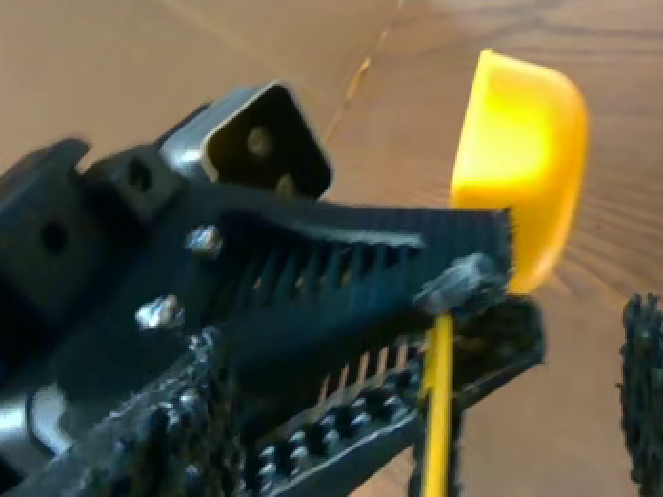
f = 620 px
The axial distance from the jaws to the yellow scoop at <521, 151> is 0.06 meters.
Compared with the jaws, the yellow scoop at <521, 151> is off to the right.
